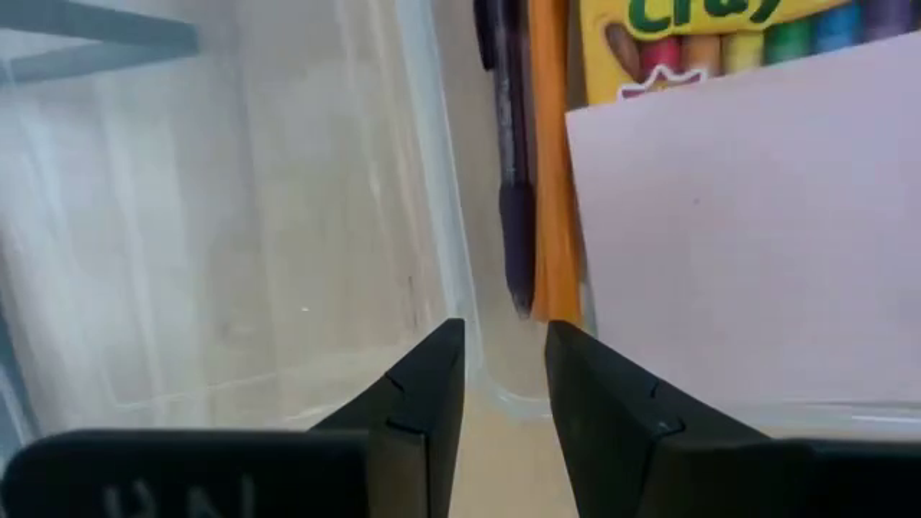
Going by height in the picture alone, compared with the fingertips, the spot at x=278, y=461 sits lower.
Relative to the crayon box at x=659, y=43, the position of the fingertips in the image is lower.
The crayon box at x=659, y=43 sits 7 centimeters from the gripper's fingertips.
